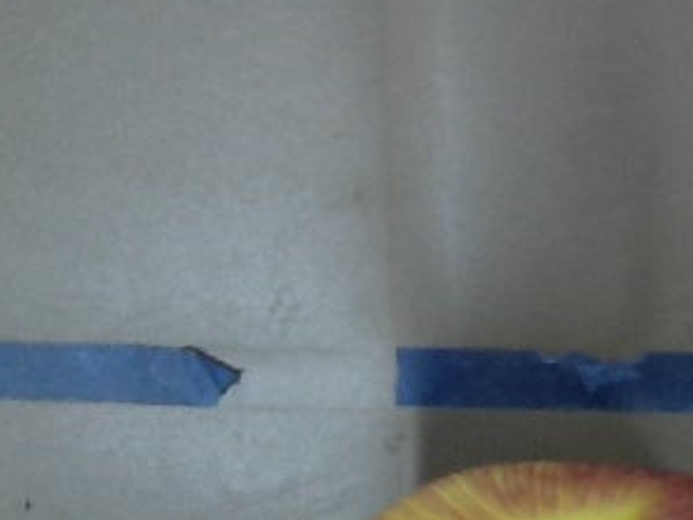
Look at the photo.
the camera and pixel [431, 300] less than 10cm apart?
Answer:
nope
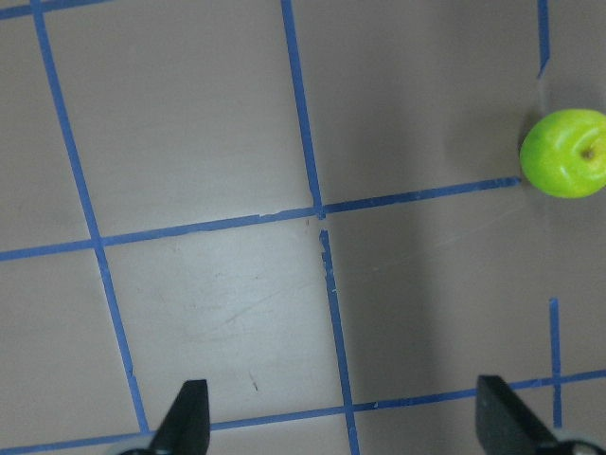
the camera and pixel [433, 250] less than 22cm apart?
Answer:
nope
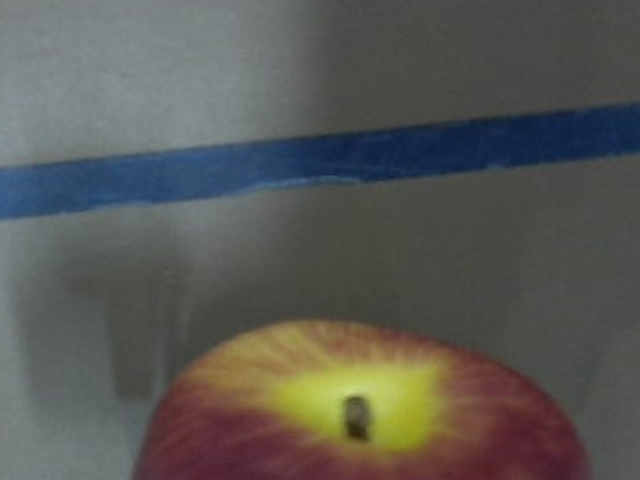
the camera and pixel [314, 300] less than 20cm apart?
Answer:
yep
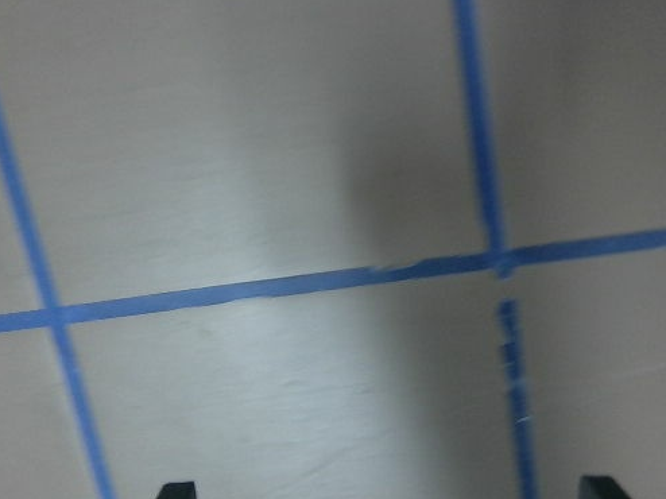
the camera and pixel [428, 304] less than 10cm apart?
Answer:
nope
